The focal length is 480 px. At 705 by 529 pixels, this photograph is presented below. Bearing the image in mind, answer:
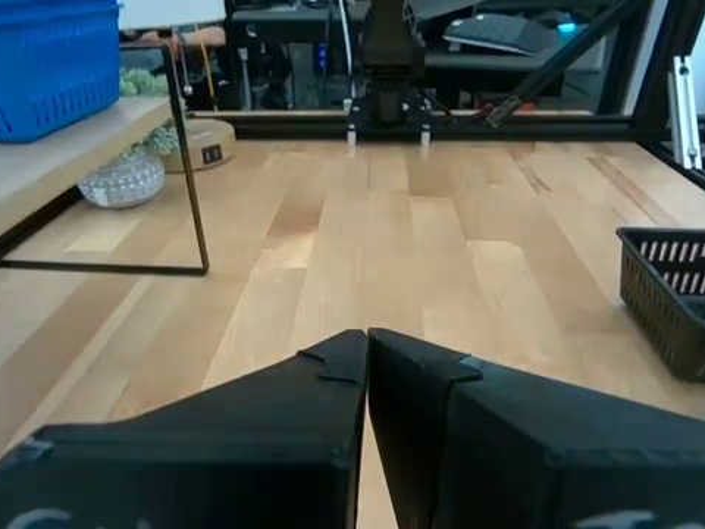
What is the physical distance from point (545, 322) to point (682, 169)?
479 mm

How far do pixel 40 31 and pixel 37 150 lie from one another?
0.06m

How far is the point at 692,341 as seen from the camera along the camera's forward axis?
11.94 inches

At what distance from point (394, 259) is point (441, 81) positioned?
2.686ft

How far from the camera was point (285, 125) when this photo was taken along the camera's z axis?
830 mm

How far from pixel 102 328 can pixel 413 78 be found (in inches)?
20.52

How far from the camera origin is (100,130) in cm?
27.6

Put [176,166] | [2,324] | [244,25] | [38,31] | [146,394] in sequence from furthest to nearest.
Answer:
1. [244,25]
2. [176,166]
3. [2,324]
4. [146,394]
5. [38,31]

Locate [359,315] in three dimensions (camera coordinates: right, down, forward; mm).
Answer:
(5, 42, 398)

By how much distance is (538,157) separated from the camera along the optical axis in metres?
0.76

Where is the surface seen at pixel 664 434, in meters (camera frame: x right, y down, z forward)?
(0.031, 0.017, 0.049)

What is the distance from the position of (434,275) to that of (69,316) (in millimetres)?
322

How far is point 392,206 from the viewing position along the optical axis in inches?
23.02

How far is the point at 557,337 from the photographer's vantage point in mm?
375

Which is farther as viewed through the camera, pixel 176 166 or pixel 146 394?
pixel 176 166

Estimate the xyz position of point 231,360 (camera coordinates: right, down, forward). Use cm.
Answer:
(-9.1, 7.2, 34.9)

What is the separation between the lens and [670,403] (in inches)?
12.43

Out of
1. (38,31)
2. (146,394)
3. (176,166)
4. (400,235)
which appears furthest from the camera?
(176,166)

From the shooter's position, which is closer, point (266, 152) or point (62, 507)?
point (62, 507)

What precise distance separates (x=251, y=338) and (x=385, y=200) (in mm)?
292

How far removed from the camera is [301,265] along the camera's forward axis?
463mm

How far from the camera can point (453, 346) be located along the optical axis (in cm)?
36.0

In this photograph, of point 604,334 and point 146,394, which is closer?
point 146,394
